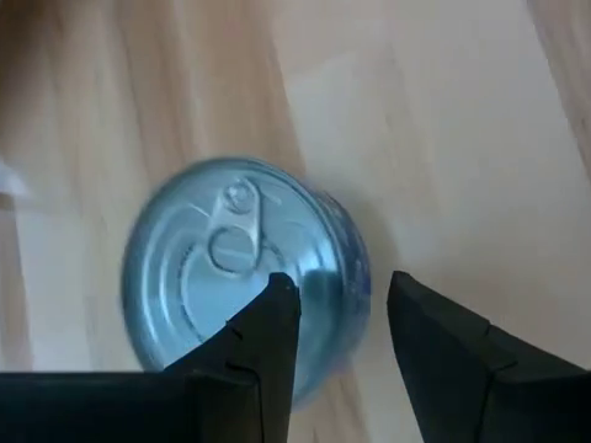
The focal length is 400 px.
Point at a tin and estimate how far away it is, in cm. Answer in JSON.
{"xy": [234, 225], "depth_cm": 12.8}
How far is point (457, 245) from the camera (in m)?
0.13
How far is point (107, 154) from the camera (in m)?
0.20
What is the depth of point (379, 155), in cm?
14.1
